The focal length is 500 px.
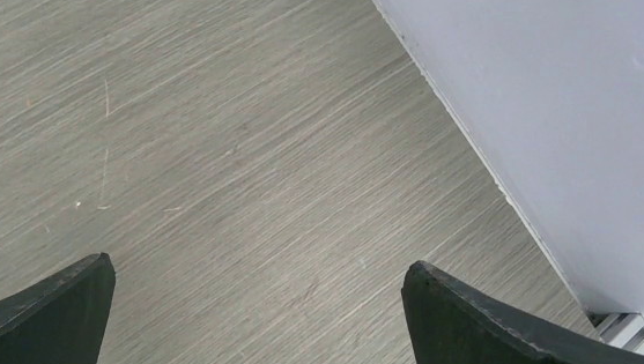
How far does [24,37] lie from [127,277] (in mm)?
192

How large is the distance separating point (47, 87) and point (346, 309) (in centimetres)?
27.5

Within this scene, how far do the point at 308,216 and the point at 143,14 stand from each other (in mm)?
202

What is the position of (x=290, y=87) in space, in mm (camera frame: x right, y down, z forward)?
(-26, -76, 407)

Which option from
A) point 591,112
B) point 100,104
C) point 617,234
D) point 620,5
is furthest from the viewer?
point 617,234

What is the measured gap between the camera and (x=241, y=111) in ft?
1.276

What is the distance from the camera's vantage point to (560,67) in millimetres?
379

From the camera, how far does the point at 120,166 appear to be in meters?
0.349

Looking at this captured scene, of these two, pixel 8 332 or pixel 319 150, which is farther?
pixel 319 150

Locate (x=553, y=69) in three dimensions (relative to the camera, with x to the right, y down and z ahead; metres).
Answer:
(0.164, -0.080, 0.384)

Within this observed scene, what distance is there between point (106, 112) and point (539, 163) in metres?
0.346

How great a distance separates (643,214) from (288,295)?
0.265 metres

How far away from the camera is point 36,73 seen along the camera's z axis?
1.132ft

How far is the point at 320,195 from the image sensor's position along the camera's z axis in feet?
1.292

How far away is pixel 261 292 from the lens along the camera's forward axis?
362 mm

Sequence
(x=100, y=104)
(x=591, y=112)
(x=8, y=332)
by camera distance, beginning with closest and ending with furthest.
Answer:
(x=8, y=332) → (x=100, y=104) → (x=591, y=112)

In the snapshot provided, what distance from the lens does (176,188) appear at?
35.9 centimetres

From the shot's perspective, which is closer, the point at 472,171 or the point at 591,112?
the point at 591,112

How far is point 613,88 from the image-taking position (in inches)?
14.09

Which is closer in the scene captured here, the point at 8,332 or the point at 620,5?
the point at 8,332

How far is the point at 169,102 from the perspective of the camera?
1.221ft

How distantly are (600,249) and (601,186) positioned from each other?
6.3 cm

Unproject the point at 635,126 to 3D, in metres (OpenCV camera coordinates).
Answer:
(0.207, -0.036, 0.359)
